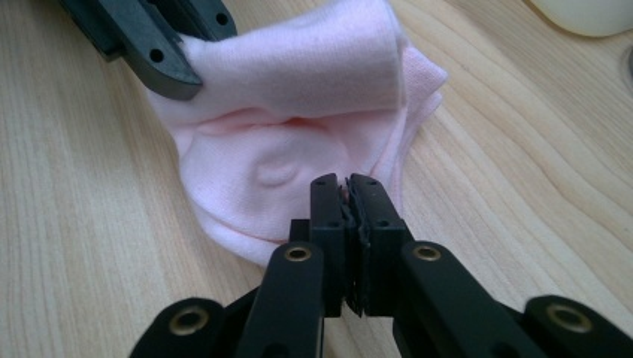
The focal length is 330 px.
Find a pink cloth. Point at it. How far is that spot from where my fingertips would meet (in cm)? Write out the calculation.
Where the fingertips would meet: at (341, 197), depth ~ 11.2 cm
Pink cloth: at (312, 103), depth ~ 8.2 cm
Forward = object depth - fingertip depth = 8.2 - 11.2 = -3.0 cm
Right of the fingertips ~ -1.0 cm
Down from the fingertips ~ -2.5 cm
Straight-line distance = sqrt(forward**2 + right**2 + down**2) = sqrt((-3.0)**2 + (-1.0)**2 + (-2.5)**2) = 4.0 cm
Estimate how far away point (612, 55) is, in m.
0.165
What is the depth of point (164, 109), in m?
0.094
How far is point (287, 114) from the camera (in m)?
0.086
